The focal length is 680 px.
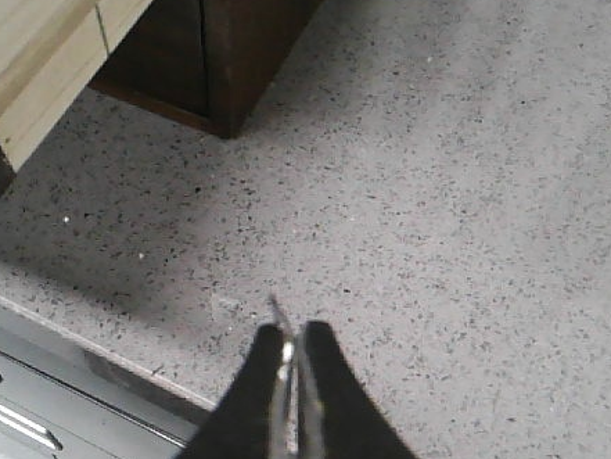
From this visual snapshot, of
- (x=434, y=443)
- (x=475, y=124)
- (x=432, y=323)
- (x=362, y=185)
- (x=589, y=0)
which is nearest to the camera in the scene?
(x=434, y=443)

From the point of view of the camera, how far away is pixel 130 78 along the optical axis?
0.346 metres

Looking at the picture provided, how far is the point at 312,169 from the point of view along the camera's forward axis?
351 mm

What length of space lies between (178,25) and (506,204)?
7.28 inches

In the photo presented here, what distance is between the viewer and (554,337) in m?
0.313

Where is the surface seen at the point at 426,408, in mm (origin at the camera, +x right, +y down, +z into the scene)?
(51, 75, 292)

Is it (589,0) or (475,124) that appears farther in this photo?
(589,0)

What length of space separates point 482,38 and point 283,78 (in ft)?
0.422

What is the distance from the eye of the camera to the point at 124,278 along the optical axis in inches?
12.33

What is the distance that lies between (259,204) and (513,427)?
0.498ft

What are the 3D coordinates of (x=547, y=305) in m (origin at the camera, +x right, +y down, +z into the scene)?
(0.113, 0.035, 0.321)

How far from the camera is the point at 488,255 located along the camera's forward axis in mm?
332

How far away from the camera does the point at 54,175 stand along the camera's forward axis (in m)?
0.339

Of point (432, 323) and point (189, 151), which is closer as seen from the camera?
point (432, 323)

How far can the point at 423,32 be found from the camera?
1.343ft

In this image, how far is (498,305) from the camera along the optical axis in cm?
31.9

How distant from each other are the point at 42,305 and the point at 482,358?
0.197 meters

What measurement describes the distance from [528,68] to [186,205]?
219 millimetres

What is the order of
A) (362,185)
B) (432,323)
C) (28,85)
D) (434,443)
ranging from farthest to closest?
(362,185)
(432,323)
(434,443)
(28,85)

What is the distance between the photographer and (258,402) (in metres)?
0.089

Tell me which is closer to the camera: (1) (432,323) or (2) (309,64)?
(1) (432,323)

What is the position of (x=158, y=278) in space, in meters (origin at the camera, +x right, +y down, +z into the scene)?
(-0.068, 0.022, 0.314)

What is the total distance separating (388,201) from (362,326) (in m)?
0.070
